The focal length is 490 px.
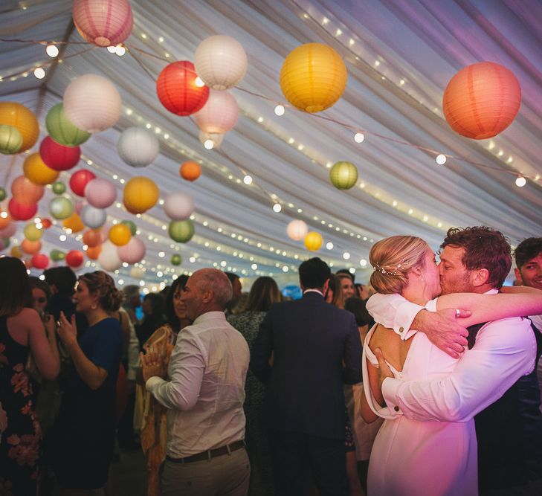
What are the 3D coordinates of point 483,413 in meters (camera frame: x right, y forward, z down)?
(0.62, 1.41, 0.48)

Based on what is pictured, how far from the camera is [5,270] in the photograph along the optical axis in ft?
6.70

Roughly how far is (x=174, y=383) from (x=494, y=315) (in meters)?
1.09

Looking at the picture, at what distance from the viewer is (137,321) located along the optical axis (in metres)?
5.84

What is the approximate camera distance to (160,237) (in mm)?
11156

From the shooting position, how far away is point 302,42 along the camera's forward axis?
3.59 m

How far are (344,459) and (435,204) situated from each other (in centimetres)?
416

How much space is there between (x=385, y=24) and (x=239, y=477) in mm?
2716

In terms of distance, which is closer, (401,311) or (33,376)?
(401,311)

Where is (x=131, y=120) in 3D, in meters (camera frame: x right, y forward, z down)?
(-1.70, 5.90, -1.55)

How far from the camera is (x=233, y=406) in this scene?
1.87 meters

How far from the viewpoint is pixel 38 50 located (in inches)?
183

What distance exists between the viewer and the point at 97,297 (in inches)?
93.8

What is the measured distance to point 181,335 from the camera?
1.82 metres

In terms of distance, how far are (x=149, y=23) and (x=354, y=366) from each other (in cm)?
344

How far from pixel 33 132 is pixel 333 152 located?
2.82 m

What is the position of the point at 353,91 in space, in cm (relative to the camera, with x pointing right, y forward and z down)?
(68, 399, -128)

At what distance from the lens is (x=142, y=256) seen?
6.90 m

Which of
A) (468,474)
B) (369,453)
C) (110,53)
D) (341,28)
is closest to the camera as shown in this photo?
(468,474)

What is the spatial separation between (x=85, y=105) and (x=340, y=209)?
412cm

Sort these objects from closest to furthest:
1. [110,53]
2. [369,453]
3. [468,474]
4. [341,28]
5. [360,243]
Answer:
[468,474] → [369,453] → [341,28] → [110,53] → [360,243]

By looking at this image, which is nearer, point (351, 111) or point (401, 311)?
point (401, 311)
